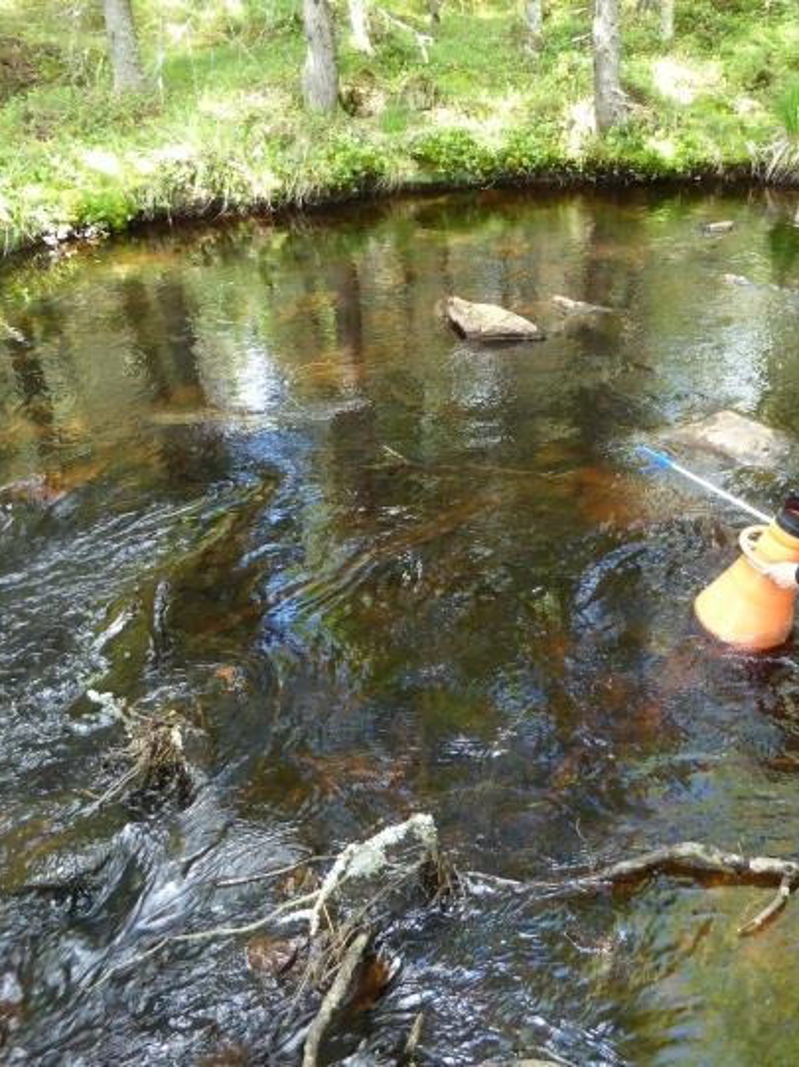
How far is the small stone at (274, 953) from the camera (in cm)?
370.1
